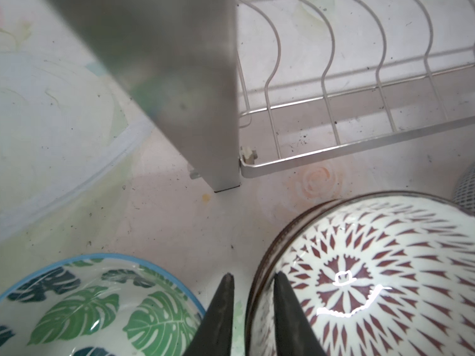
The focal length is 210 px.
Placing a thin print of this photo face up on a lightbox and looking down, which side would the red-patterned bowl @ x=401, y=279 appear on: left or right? Right.
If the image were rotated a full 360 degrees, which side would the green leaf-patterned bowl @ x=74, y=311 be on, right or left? Left.
